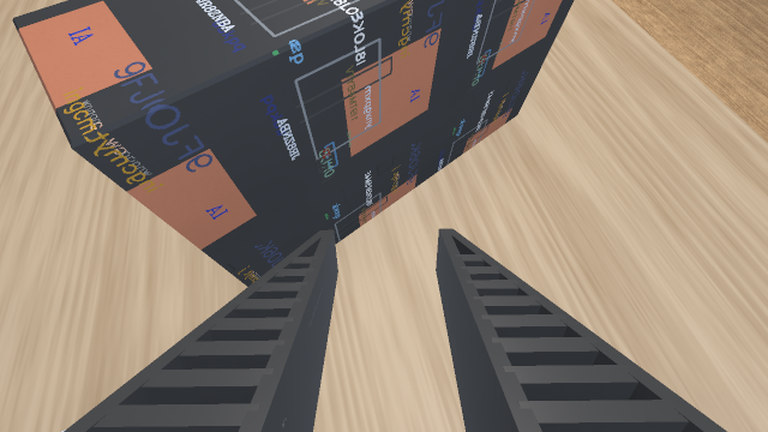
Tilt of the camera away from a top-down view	29 deg
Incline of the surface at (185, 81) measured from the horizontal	0 deg
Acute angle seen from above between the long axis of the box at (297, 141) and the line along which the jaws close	39 deg
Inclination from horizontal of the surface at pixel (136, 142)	90 deg
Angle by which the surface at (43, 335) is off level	0 deg
